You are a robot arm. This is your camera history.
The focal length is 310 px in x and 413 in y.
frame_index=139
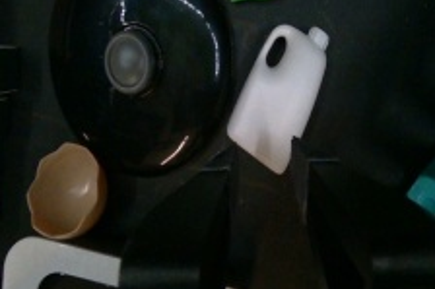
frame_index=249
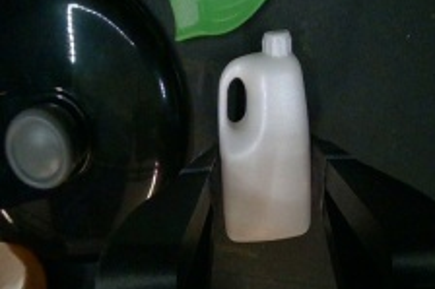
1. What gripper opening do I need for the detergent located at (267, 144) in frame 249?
39 millimeters
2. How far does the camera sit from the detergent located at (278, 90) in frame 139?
180 millimeters
